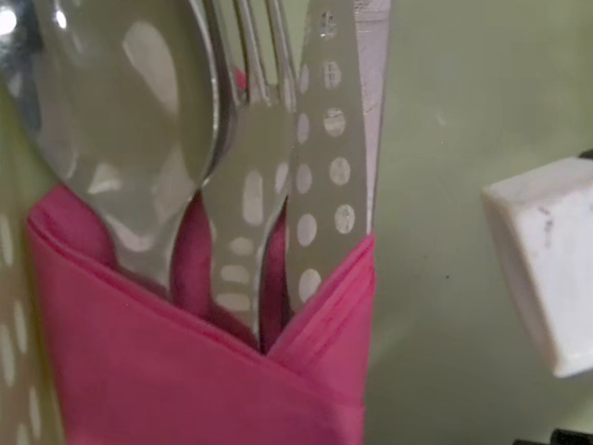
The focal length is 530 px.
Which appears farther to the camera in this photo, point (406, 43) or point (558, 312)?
point (406, 43)

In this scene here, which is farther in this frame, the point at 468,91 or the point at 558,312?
the point at 468,91

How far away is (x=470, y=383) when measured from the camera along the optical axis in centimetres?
16.8

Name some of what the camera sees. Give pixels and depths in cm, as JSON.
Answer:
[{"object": "spoon", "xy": [95, 26], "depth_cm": 11.5}, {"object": "pink paper napkin", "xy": [193, 417], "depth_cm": 10.6}]

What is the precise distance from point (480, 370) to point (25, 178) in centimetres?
13.9

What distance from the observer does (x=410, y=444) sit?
0.529 feet

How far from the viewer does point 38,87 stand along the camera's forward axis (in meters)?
0.12

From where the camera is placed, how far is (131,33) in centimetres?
11.4

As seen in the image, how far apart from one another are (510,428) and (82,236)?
14.5cm

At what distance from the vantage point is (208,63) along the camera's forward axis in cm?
11.0

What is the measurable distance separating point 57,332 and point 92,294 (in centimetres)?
1.1

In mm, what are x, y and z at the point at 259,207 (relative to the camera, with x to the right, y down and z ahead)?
(-8, -3, 118)

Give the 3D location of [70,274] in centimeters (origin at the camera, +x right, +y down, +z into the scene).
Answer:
(-4.4, 0.9, 11.0)

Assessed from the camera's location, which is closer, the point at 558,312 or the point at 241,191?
the point at 558,312

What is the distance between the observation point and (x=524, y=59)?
0.549 ft

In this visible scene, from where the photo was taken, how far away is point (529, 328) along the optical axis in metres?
0.09

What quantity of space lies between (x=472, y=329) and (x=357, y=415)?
81 mm

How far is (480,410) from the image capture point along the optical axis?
171 millimetres
